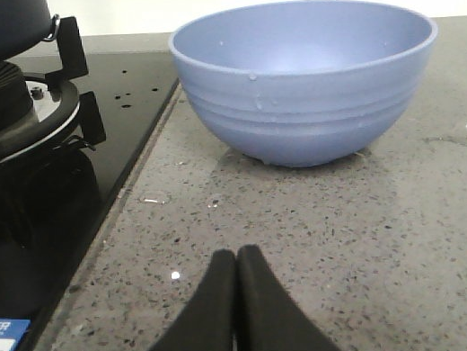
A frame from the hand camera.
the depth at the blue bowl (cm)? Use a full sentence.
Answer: Relative to the camera, the blue bowl sits at a depth of 19.0 centimetres.
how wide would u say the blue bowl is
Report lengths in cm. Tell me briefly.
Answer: Width-wise, the blue bowl comes in at 11.9 centimetres.
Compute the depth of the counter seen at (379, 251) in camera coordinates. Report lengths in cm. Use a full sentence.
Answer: The camera sees the counter at a depth of 19.7 centimetres.
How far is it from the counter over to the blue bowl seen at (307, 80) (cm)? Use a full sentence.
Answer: The segment joining the counter and the blue bowl has a length of 8.2 centimetres.
